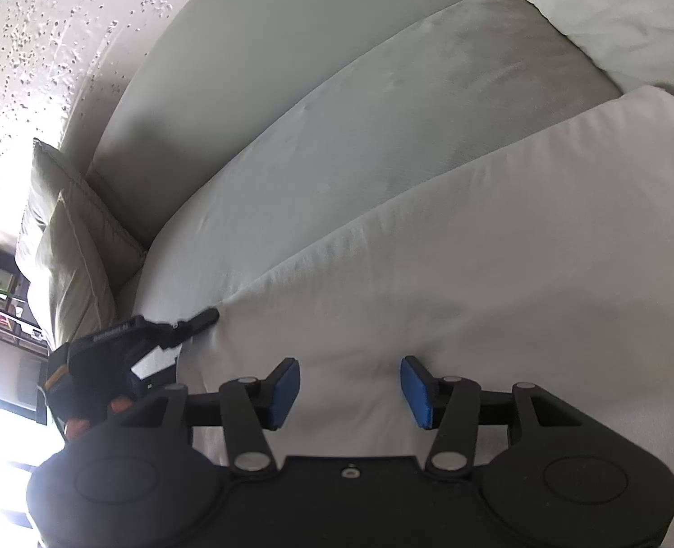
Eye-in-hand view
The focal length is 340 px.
Along the camera's viewing axis, the surface at x=236, y=297 is twelve inches out.
The surface at x=489, y=248 is at a depth of six inches.
In camera coordinates, the surface at x=403, y=103 has a depth of ten inches.
Looking through the camera, the surface at x=155, y=117 is about nineteen inches away.
The surface at x=372, y=231 lies at roughly eight inches from the camera.
Measured from the camera, the surface at x=368, y=333 is seven inches away.
Seen from the camera, the surface at x=482, y=399 lies at a depth of three inches.
The distance of the surface at x=368, y=333 from the surface at x=372, y=231 is about three inches.
